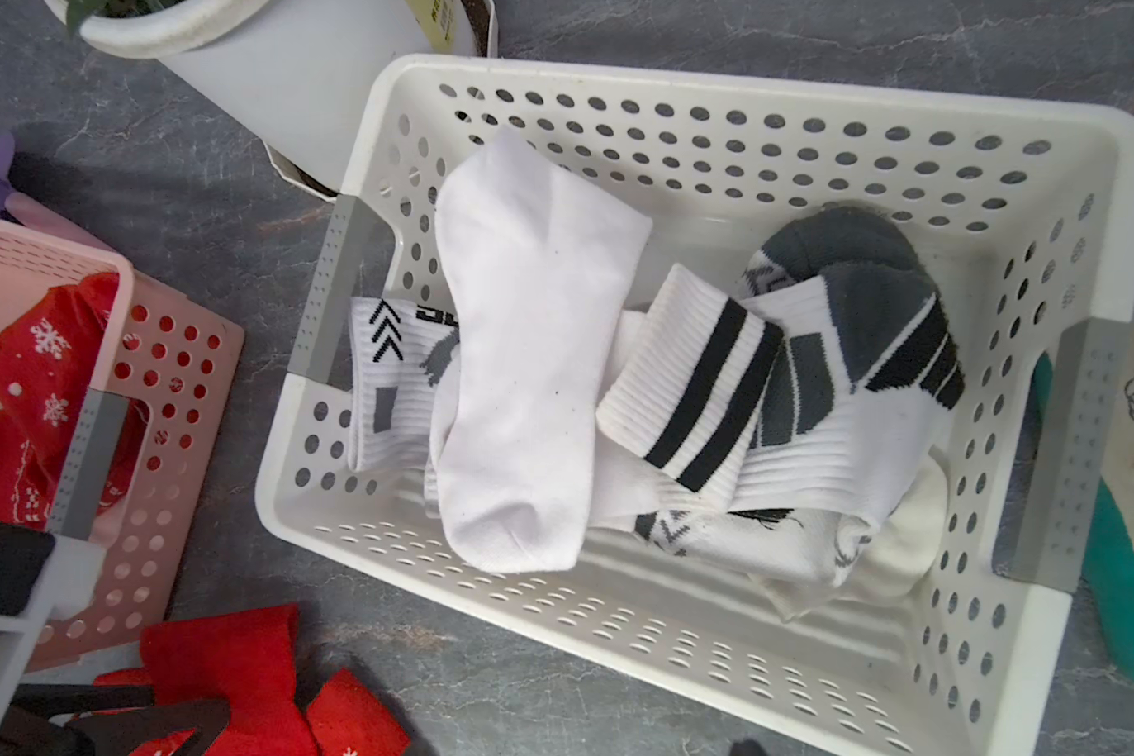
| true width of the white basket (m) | 0.206 |
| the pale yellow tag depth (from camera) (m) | 0.275 |
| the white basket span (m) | 0.293 |
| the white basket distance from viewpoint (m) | 0.207 |
